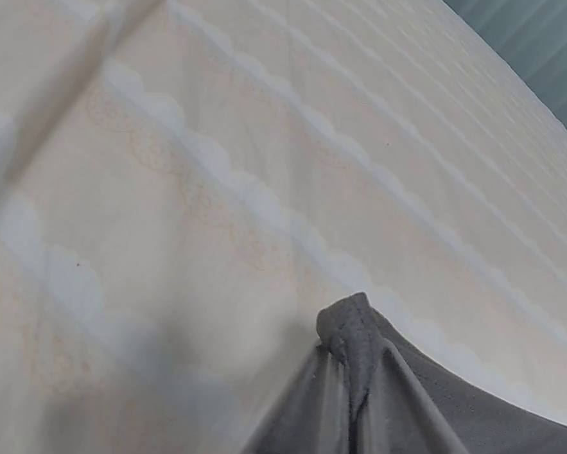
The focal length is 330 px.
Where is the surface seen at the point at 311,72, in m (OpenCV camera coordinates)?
(0.017, -0.109, 0.221)

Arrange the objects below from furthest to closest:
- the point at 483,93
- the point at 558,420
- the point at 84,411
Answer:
the point at 483,93 > the point at 558,420 > the point at 84,411

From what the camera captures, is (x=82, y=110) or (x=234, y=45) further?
(x=234, y=45)

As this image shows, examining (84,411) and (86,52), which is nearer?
(84,411)

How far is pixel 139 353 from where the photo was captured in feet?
0.339

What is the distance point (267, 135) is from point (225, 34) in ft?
0.282

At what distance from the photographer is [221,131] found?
0.159m

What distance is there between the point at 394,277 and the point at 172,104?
140 millimetres

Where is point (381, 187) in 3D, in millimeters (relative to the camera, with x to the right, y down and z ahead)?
(59, -23, 196)

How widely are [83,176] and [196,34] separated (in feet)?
0.387

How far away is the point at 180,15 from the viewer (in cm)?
18.6

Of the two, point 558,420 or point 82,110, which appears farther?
point 558,420

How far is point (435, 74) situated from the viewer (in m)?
0.357

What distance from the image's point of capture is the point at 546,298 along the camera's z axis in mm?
230

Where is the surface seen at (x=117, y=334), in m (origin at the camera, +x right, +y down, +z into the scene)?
(-0.053, 0.035, 0.103)

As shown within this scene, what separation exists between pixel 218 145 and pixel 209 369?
0.095m

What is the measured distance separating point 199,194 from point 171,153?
0.022 m

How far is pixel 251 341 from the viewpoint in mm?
121

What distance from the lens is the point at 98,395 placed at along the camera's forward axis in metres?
0.093

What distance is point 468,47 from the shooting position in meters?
0.573

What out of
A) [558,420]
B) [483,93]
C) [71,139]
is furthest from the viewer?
[483,93]

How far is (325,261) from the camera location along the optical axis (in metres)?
0.152

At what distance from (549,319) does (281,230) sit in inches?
9.47
